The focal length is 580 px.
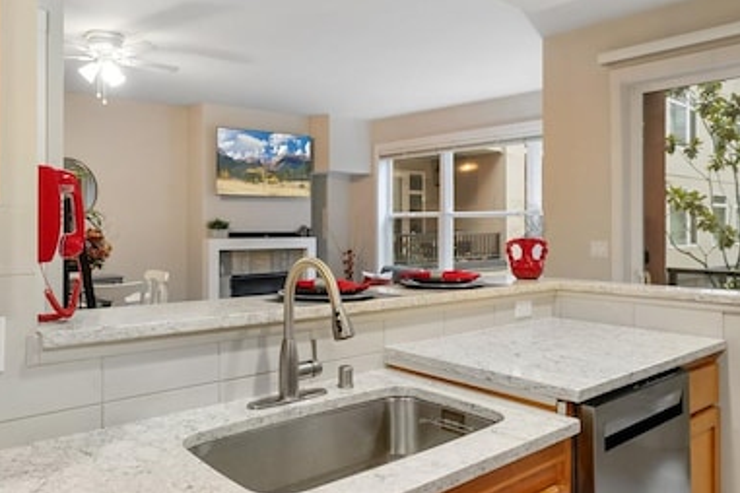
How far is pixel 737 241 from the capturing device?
3.44 m

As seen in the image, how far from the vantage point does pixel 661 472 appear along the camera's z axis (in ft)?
5.59

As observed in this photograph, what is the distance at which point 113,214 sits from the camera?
18.8 feet

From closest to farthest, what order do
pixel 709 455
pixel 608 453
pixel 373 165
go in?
pixel 608 453
pixel 709 455
pixel 373 165

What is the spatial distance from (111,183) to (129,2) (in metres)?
2.85

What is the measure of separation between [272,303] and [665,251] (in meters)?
2.79

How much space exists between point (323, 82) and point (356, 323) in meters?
4.01

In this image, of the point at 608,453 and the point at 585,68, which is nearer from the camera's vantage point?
the point at 608,453

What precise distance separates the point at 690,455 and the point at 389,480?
4.23ft

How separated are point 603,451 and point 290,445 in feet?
2.54

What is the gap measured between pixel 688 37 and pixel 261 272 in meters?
4.51

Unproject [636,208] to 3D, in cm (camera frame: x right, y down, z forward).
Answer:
(160, -24, 365)

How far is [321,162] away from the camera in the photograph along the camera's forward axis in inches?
271

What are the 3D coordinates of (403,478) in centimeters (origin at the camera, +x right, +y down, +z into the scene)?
(5, 42, 106)

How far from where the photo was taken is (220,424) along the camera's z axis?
50.8 inches

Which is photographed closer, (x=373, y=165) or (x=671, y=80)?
(x=671, y=80)

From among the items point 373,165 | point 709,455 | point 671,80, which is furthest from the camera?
point 373,165

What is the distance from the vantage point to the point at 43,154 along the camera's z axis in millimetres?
2292

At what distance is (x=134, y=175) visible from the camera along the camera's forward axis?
232 inches

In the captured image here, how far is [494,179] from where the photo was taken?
6205 mm

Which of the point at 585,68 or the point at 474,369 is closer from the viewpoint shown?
the point at 474,369

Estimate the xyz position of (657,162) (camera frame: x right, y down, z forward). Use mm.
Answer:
(1710, -516, 3617)

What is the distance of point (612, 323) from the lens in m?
2.38
